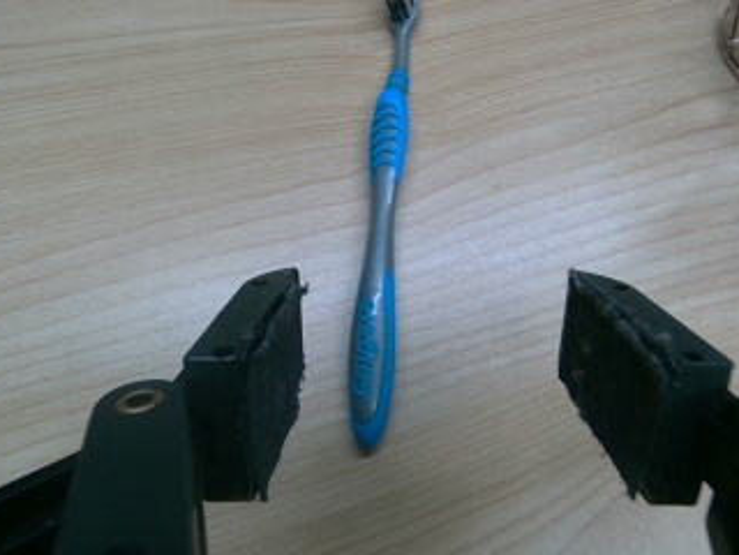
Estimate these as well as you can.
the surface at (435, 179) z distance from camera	17 cm
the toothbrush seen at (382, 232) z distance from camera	15 cm
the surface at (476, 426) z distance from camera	14 cm
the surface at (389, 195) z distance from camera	16 cm
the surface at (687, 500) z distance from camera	7 cm
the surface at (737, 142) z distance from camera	18 cm
